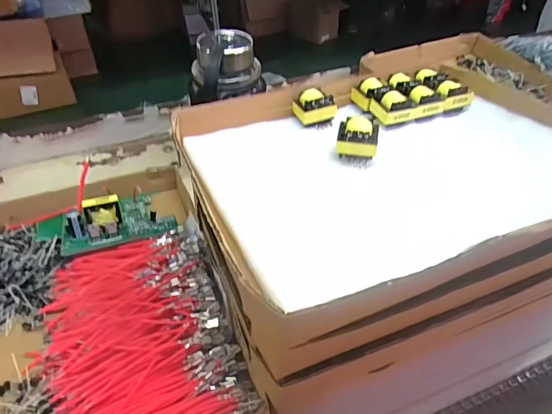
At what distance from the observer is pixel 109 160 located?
0.558 meters

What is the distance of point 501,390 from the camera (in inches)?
13.34

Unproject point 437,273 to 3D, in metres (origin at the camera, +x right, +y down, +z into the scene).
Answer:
(0.093, 0.038, 0.239)

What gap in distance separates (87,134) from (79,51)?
2.170 metres

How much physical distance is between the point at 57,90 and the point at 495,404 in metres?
2.497

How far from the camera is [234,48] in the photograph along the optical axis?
45.8cm

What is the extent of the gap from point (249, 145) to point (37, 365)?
0.821 feet

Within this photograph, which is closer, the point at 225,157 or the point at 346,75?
the point at 225,157

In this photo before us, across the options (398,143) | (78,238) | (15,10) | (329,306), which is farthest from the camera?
(15,10)

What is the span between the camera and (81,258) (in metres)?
0.396

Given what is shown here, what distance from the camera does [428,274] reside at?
234mm

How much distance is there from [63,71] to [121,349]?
7.805ft

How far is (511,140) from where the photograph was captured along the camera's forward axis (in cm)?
36.0

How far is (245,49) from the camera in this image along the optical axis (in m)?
0.462

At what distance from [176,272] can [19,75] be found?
2.268 meters

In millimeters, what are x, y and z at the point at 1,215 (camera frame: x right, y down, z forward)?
(-295, 9, 446)

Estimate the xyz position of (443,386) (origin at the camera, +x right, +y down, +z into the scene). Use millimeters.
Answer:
(134, 144, 331)

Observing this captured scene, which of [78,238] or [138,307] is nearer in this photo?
[138,307]

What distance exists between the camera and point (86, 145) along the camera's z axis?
0.563m

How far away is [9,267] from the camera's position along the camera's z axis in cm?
38.8

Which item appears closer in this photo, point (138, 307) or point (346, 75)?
point (138, 307)

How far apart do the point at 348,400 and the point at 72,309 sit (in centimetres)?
23.5

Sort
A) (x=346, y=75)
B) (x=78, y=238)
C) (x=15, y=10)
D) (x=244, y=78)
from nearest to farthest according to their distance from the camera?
(x=78, y=238), (x=244, y=78), (x=346, y=75), (x=15, y=10)
